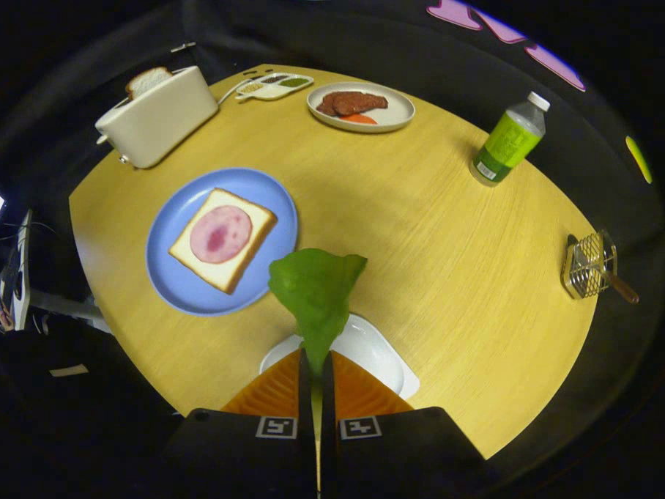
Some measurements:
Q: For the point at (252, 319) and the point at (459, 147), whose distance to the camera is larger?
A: the point at (459, 147)
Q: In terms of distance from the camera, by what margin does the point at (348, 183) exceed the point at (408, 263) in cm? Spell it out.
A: five centimetres
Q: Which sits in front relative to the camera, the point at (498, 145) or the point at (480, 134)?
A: the point at (498, 145)
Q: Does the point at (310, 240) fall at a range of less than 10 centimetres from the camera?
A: no
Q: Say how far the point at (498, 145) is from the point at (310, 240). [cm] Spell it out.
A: thirty centimetres
